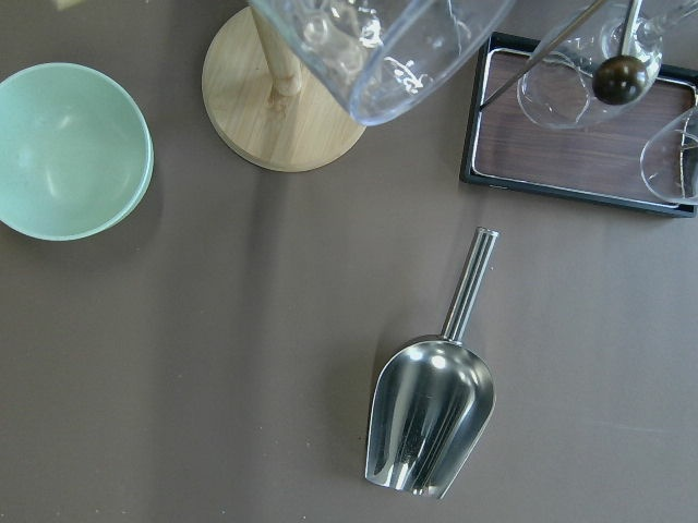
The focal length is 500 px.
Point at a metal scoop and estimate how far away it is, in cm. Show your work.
Pixel: (434, 389)
Edge pixels: (411, 492), (476, 229)
Size in the image = sqrt((476 - 411)^2 + (492 - 229)^2) = 271 px
Actual size ≈ 23.3 cm
Distance from the camera = focal length * actual size / size in the image = 500 * 23.3 / 271 = 43.0 cm
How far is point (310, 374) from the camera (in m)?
0.441
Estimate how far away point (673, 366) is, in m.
0.457
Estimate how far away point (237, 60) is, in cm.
43.1
